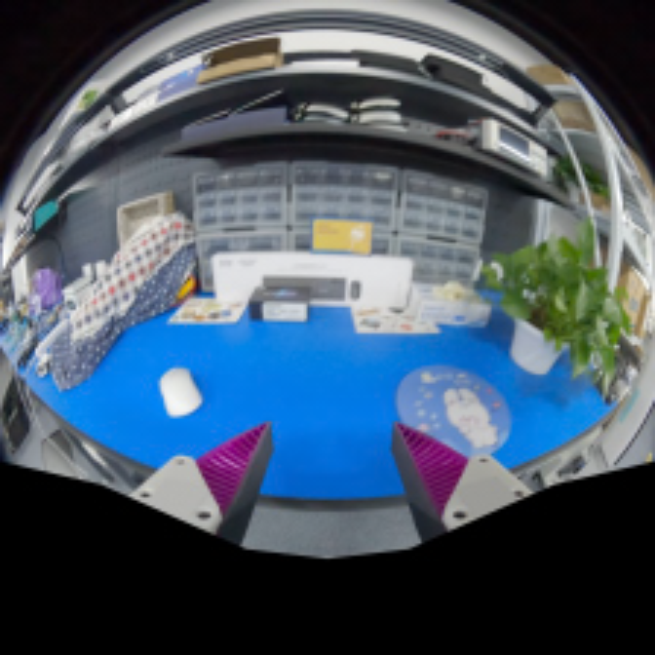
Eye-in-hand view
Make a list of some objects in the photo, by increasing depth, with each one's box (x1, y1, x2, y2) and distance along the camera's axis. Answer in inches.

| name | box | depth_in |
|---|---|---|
| white computer mouse | [158, 368, 202, 418] | 13.4 |
| round mouse pad | [398, 366, 512, 456] | 14.1 |
| small black box | [249, 287, 310, 322] | 22.9 |
| polka dot cloth | [70, 213, 193, 342] | 23.2 |
| yellow card | [313, 219, 371, 254] | 23.3 |
| clear plastic box | [289, 161, 398, 231] | 23.3 |
| clear plastic box | [193, 164, 287, 231] | 23.7 |
| clear plastic box | [398, 170, 488, 243] | 23.7 |
| clear plastic box | [289, 228, 395, 254] | 26.0 |
| clear plastic box | [196, 231, 287, 292] | 26.2 |
| clear plastic box | [395, 234, 480, 284] | 27.1 |

